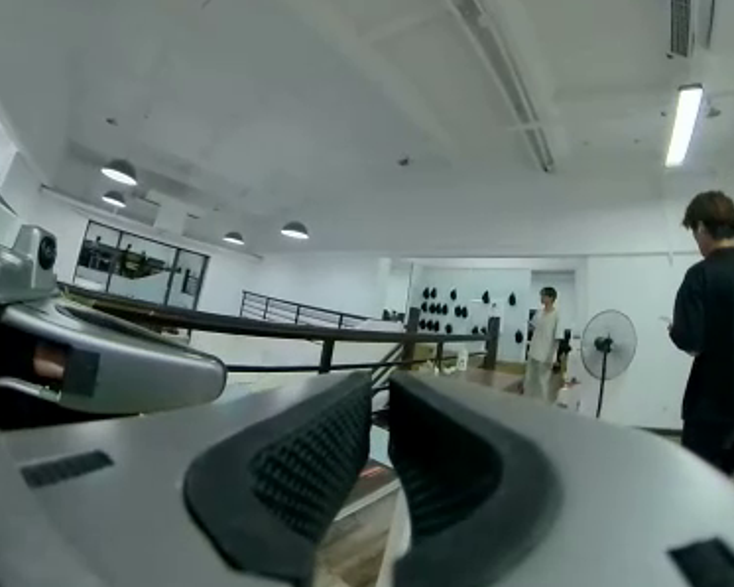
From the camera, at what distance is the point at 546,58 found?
1812mm

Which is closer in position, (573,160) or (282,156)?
(573,160)

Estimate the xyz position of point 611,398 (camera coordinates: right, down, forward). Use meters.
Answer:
(2.754, 1.354, 2.856)

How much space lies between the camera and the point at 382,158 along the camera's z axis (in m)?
4.33

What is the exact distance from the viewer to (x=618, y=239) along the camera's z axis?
2.90 metres

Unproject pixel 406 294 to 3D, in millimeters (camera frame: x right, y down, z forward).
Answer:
(799, 30, 6054)

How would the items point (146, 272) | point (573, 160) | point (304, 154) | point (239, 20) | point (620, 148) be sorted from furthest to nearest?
point (146, 272) → point (304, 154) → point (573, 160) → point (620, 148) → point (239, 20)

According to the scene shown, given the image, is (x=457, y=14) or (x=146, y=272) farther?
(x=146, y=272)

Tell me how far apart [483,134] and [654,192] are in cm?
234.0

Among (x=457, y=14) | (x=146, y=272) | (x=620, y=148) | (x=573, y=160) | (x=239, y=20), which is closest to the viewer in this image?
(x=457, y=14)

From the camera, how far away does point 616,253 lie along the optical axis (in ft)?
9.59

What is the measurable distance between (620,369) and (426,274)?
4.12 metres

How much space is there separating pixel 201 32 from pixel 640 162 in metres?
5.45

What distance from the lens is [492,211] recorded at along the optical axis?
4021mm

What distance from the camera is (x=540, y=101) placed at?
2278 mm

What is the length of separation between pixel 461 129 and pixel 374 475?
386.0 cm

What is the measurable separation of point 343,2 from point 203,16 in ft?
4.82

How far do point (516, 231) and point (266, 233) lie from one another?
5555 mm

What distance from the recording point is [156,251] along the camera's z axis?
6307 mm

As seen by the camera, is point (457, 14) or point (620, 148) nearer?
point (457, 14)

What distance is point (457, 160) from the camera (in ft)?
12.86

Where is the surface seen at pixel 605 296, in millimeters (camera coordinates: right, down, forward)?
(2848, 160, 3028)

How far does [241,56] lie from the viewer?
2499 mm
